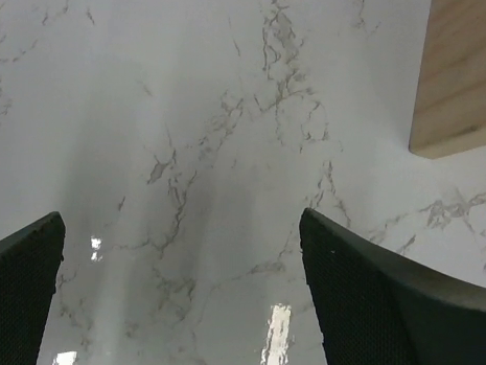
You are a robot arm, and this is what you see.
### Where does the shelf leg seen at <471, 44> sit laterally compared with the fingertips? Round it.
right 13 centimeters

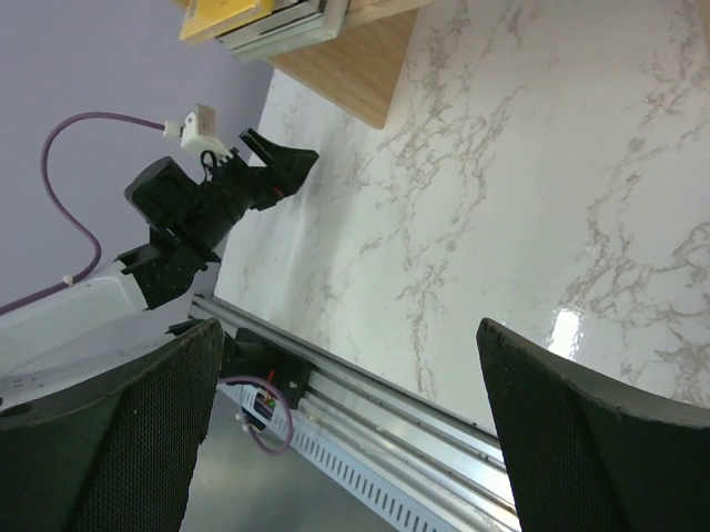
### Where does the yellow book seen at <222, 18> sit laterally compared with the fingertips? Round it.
left 10 centimeters

